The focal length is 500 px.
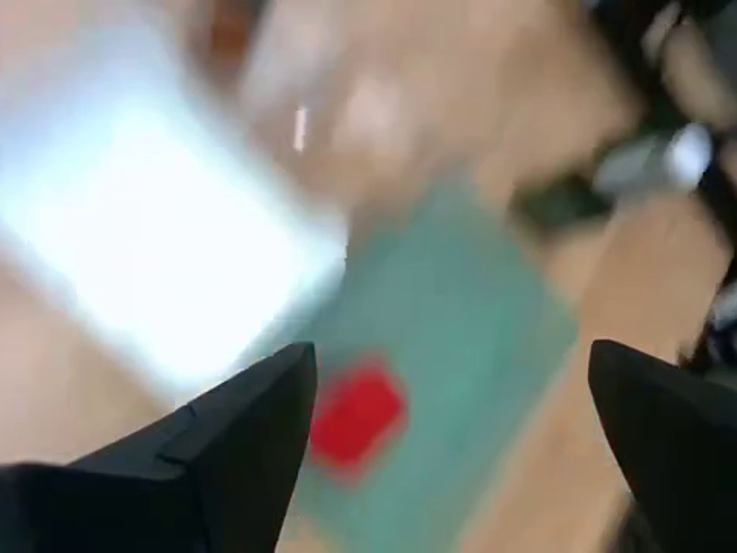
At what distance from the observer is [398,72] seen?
1.517 ft

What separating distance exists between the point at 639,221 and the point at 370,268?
379mm

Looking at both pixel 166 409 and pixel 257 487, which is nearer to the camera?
pixel 257 487

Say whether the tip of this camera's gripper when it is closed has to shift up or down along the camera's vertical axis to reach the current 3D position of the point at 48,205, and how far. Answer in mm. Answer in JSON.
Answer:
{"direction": "up", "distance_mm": 65}

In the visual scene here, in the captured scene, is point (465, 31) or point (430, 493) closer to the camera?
point (430, 493)

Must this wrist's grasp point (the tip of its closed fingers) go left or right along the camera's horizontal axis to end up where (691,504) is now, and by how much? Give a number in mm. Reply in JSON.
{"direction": "right", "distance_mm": 31}

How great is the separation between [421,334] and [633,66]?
0.460 m

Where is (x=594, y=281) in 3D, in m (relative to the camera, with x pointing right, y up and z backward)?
(0.254, -0.006, -0.541)

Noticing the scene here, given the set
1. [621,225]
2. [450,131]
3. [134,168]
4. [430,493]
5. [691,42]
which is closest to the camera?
[134,168]

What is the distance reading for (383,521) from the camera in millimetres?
391

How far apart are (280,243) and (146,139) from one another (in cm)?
11.6

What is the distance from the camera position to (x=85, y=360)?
321 millimetres

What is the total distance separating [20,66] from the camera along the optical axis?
0.880 ft

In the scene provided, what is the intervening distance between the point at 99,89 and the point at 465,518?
43.0 cm

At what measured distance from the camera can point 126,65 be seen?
0.339m

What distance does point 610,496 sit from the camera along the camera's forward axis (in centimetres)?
50.4

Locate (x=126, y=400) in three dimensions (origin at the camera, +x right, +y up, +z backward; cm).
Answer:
(-15.4, -7.9, -32.7)

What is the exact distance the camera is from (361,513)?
38.4 centimetres

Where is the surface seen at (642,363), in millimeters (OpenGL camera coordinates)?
(49, -15, -85)

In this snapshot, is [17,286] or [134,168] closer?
[17,286]

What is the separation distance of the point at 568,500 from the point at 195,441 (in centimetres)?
51.1

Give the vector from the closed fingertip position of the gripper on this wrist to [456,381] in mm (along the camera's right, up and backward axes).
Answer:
(62, -74, -331)

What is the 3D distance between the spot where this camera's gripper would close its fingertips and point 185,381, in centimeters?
27.7

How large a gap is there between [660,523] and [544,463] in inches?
17.10

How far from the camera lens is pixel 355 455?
0.989 ft

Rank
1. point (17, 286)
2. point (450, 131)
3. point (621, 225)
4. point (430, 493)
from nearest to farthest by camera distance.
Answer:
1. point (17, 286)
2. point (430, 493)
3. point (450, 131)
4. point (621, 225)

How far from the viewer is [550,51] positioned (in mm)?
561
